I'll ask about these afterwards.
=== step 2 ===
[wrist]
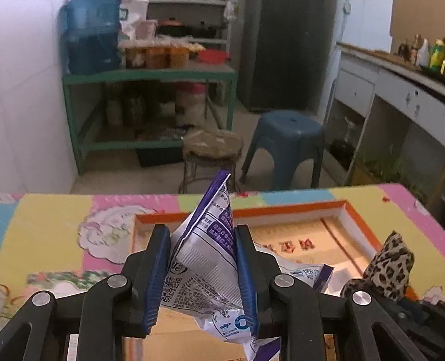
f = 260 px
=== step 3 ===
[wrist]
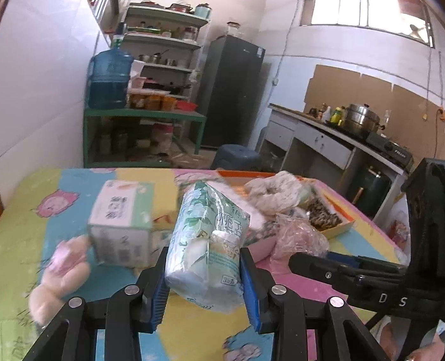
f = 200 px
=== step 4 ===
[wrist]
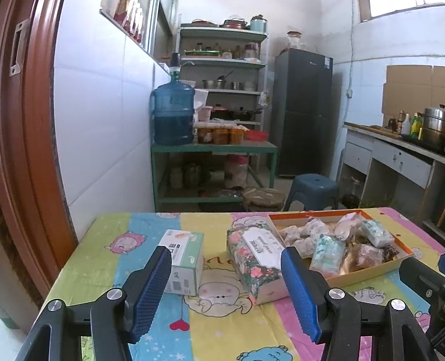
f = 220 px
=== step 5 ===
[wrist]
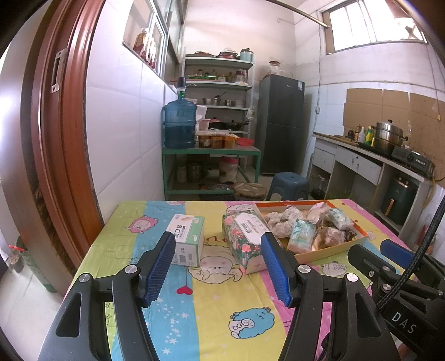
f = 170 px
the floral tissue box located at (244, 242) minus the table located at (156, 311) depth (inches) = 3.9
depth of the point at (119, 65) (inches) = 15.8
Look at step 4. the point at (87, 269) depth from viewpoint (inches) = 13.1
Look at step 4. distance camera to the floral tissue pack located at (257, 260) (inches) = 12.4
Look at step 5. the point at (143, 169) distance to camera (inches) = 33.8
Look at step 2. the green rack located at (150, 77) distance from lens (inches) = 41.2
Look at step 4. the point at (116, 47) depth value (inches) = 23.2
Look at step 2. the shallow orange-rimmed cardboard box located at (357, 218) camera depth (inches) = 12.8
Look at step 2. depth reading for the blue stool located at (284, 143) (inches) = 40.2
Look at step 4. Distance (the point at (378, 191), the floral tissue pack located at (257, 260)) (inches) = 57.2
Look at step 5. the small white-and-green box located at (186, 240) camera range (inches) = 11.5
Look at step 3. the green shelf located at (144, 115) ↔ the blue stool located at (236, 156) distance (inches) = 25.4
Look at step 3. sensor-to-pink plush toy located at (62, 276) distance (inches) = 4.4
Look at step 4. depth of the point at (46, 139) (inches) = 12.4
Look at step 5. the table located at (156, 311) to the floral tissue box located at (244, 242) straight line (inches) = 8.0
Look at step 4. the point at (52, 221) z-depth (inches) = 13.4
